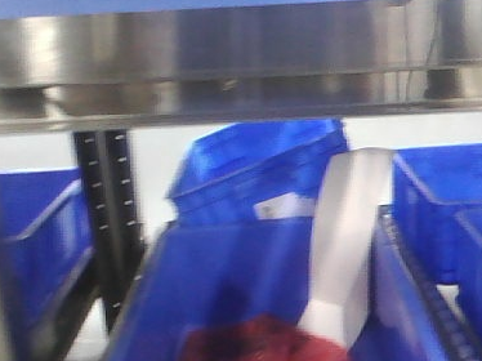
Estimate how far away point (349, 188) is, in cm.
103.0
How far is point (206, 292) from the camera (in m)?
1.049
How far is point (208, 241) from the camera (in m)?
1.031
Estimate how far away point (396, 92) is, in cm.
47.2
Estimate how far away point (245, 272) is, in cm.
105.0
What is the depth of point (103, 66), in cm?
41.7
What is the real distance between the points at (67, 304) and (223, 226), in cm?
33.1
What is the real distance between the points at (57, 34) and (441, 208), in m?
0.856
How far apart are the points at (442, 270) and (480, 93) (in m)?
0.754
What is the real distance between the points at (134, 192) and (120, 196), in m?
0.029
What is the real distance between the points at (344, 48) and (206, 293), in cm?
71.0
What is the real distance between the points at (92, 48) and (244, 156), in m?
1.059
